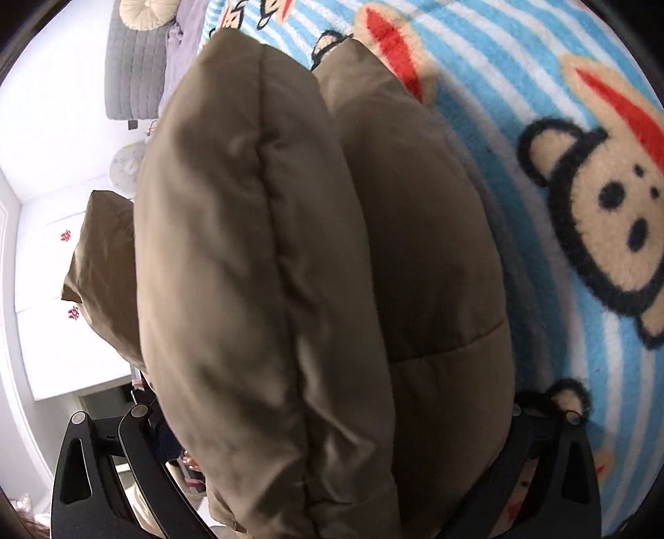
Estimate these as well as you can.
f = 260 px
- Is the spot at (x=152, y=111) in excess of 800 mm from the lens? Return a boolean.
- True
